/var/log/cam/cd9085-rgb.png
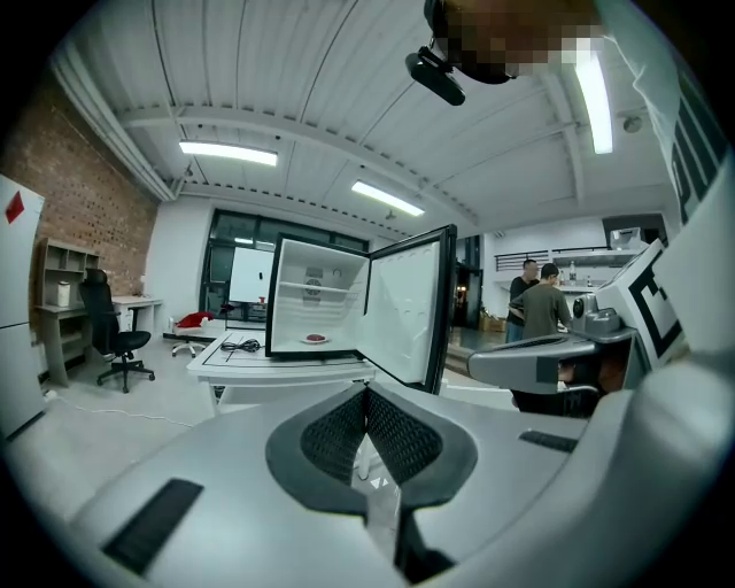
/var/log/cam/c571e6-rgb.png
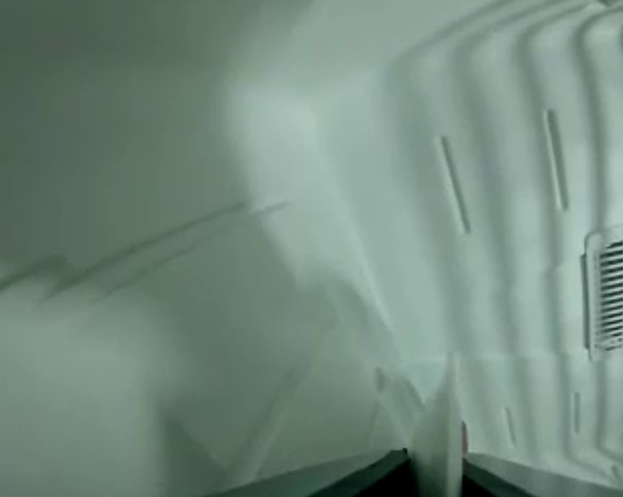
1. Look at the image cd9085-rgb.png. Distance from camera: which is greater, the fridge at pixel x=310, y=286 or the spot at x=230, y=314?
spot at x=230, y=314
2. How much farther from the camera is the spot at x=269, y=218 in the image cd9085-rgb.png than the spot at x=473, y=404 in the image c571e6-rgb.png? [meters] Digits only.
2.87
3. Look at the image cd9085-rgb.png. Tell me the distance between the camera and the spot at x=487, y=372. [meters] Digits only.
0.13
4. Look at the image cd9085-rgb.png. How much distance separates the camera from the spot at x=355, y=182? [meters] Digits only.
1.94
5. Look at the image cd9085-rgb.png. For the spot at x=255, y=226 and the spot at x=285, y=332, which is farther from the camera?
spot at x=255, y=226
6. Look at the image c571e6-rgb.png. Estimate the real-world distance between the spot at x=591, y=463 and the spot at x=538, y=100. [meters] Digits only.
0.30
